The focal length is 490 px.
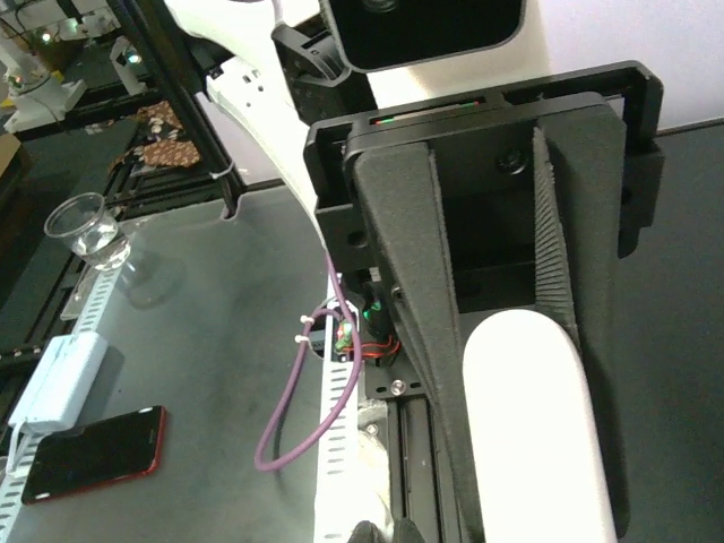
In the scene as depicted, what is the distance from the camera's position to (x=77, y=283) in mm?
763

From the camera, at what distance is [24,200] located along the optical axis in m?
2.32

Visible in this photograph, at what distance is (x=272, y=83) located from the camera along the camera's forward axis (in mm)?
394

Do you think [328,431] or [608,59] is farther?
[608,59]

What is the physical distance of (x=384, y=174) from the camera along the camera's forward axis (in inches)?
4.81

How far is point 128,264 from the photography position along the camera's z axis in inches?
29.86

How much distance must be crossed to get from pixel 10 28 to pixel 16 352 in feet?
1.51

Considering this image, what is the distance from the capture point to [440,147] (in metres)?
0.13

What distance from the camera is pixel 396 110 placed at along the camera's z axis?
0.476 ft

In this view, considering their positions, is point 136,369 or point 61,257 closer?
point 136,369

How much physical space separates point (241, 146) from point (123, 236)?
231 millimetres

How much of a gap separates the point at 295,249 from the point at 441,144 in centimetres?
56.5

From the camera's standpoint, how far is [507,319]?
0.10 meters

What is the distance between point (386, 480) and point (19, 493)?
0.41 m

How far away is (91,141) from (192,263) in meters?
0.58

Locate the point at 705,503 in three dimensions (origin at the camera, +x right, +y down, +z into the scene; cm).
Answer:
(26.8, 18.2, 37.1)

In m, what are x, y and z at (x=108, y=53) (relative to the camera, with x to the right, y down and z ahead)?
(-0.664, -0.571, 1.290)

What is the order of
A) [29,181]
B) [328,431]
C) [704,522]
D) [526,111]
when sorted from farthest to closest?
[29,181]
[328,431]
[704,522]
[526,111]

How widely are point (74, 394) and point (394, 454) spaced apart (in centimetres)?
39.1

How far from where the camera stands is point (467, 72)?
13.9cm

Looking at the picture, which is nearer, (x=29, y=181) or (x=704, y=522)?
(x=704, y=522)

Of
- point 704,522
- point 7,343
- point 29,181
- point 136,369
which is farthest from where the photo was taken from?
point 29,181

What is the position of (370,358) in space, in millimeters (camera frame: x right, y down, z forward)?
(9, 92, 522)
